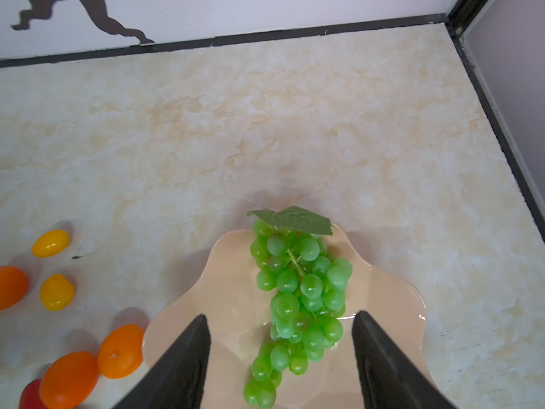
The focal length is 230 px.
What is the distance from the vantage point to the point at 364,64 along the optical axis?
36.5cm

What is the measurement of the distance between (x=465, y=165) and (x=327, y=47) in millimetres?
275

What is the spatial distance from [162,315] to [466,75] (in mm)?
526

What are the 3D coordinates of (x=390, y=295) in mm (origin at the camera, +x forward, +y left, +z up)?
(214, -112, -80)

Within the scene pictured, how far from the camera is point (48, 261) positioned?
29.1 centimetres

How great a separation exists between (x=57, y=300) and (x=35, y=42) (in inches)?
15.42

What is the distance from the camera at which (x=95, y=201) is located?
12.27 inches

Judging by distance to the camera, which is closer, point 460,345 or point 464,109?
point 460,345

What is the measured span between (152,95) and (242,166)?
0.605 ft

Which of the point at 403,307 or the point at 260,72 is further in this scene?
the point at 260,72

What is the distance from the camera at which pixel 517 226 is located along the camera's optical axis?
281 millimetres

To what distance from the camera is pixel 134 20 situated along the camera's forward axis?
369 millimetres

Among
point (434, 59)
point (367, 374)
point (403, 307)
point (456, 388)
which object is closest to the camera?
point (367, 374)

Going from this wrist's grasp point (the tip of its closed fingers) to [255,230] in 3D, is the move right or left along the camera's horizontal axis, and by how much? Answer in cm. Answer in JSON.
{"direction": "left", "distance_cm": 2.1}

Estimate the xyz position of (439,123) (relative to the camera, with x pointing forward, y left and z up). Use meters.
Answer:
(0.328, -0.250, 0.113)

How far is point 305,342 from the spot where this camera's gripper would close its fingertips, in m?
0.122

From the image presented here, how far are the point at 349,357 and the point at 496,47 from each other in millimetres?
498

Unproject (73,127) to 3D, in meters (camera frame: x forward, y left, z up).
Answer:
(0.346, 0.291, 0.105)

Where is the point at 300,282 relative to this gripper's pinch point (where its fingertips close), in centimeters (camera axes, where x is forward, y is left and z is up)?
(11.2, -2.1, -1.8)

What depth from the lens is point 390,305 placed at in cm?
21.4

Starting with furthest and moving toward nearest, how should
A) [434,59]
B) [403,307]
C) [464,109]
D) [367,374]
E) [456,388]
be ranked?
[434,59] > [464,109] > [456,388] > [403,307] > [367,374]

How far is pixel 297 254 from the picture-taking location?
8.14 inches

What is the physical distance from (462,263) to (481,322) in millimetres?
61

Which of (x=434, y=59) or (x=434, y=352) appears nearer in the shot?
(x=434, y=352)

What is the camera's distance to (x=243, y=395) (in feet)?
0.758

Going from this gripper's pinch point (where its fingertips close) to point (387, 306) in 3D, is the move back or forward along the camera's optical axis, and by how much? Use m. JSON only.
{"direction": "forward", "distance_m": 0.118}

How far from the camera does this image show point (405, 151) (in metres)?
0.316
